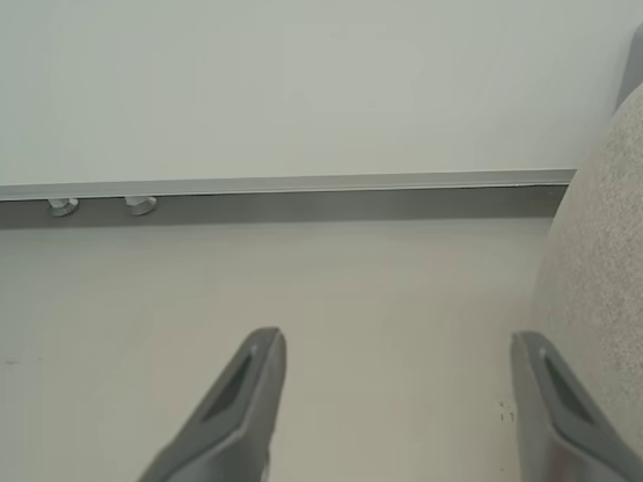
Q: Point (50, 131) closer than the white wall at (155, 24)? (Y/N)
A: N
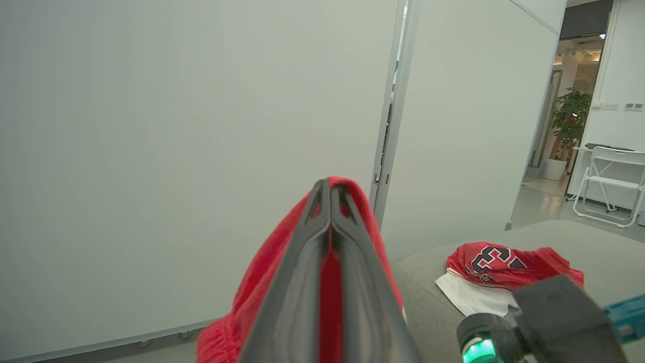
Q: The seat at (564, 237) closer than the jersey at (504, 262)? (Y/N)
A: N
